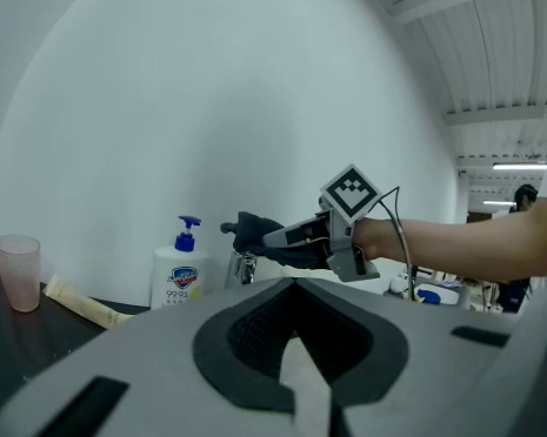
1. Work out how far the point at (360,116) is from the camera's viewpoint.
about 55.7 centimetres
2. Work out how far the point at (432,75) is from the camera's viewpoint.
about 110.2 centimetres
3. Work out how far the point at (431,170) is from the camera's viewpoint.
about 113.3 centimetres
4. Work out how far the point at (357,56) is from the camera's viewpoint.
about 51.0 centimetres
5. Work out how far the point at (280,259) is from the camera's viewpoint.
about 27.2 centimetres
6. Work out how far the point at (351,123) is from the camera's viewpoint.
about 53.4 centimetres
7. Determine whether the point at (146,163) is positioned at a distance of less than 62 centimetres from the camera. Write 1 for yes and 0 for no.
1
